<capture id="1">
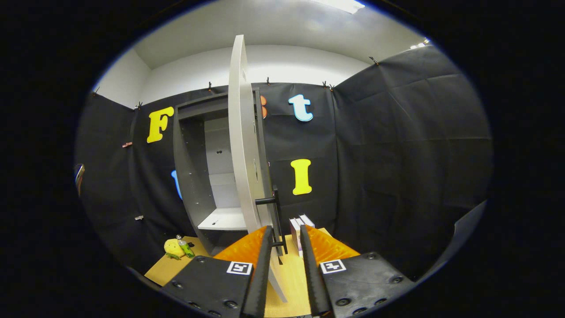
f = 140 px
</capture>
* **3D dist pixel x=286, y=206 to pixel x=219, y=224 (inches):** 24
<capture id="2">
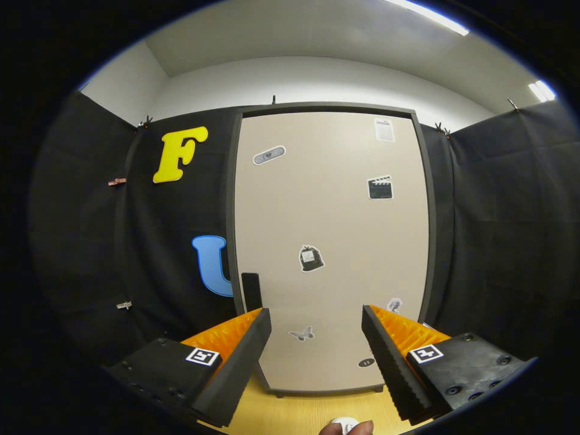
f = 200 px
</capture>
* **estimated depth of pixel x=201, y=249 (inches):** 31
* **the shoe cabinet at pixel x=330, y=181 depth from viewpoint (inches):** 13
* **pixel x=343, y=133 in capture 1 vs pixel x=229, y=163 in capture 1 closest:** pixel x=229, y=163 in capture 1
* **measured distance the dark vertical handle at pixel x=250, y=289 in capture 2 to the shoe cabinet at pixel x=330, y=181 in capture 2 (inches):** 10
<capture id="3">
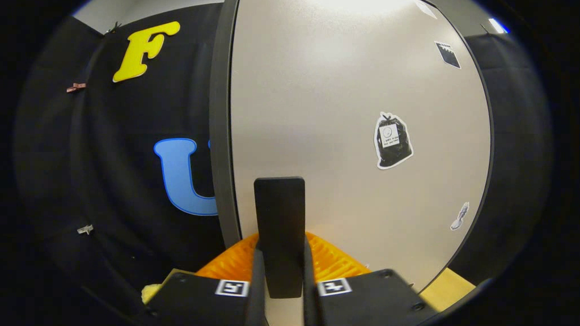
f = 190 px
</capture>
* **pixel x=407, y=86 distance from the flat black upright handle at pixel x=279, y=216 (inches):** 7
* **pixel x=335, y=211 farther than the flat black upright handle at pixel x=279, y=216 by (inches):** 2
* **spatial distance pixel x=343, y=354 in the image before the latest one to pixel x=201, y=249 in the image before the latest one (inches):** 27
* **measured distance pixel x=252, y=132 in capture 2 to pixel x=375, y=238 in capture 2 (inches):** 13
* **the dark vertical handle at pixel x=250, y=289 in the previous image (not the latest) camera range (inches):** 13
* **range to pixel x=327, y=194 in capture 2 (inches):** 13
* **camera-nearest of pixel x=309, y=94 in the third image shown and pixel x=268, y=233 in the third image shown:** pixel x=268, y=233 in the third image shown
